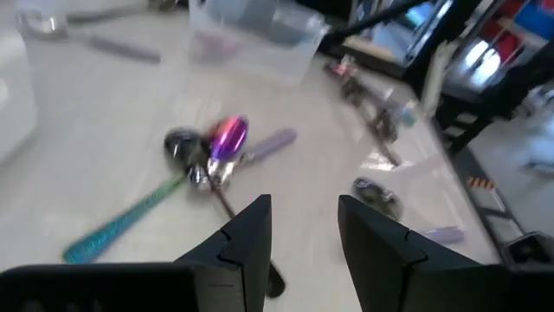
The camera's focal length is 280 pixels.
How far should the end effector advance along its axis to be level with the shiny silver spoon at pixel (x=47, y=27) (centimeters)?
28 centimeters from the fingertips.
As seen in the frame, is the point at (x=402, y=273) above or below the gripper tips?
The point at (x=402, y=273) appears below the gripper tips in the frame.
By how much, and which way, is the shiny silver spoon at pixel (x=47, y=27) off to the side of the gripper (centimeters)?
Looks like 30 centimeters to the left.
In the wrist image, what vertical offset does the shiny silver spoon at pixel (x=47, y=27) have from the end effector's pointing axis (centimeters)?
Estimate: 9 centimeters up.
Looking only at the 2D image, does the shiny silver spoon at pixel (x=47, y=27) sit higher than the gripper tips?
Yes.
